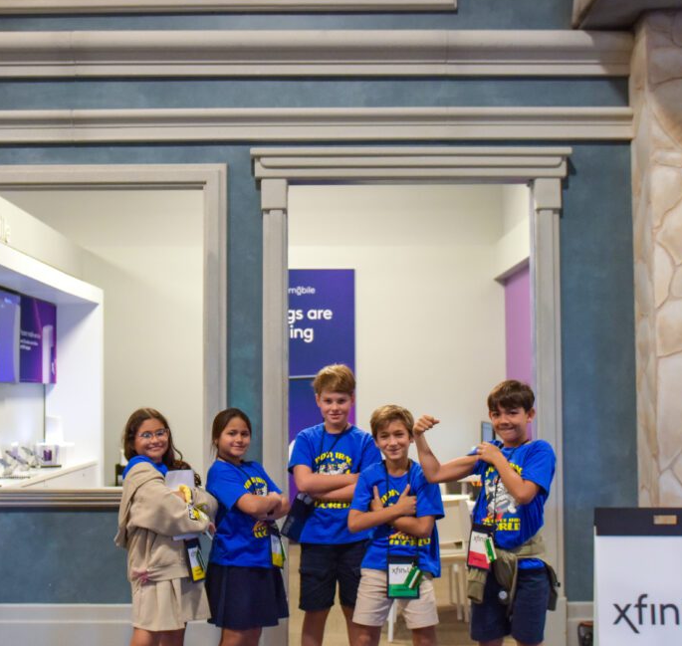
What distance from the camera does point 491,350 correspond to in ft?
30.8

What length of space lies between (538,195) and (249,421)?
5.61 feet

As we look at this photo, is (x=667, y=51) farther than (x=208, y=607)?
Yes

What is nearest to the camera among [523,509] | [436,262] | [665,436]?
[523,509]

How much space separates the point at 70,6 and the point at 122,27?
260mm

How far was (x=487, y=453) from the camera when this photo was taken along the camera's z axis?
139 inches

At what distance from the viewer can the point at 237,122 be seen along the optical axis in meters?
4.60

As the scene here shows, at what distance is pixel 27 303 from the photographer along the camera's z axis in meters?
7.37

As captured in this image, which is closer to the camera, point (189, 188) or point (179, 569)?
point (179, 569)

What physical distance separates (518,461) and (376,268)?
6013 mm

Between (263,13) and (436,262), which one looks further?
(436,262)

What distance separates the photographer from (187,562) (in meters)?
3.65

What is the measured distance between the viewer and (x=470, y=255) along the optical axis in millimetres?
9488

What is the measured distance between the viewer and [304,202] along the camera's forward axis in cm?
947

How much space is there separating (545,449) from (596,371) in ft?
3.88

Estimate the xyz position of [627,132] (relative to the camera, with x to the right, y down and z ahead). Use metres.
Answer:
(1.33, -0.88, 4.66)

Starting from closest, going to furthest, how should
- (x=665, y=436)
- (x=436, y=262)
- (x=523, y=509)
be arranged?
(x=523, y=509) → (x=665, y=436) → (x=436, y=262)

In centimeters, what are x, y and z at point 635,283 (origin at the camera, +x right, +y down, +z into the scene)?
(136, -18, 464)

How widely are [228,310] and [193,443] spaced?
5357 mm

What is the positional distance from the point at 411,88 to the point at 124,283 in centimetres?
554

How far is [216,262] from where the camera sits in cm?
453

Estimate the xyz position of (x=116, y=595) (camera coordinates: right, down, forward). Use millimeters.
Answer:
(-1011, 1231, 4449)

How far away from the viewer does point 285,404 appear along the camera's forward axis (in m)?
4.52
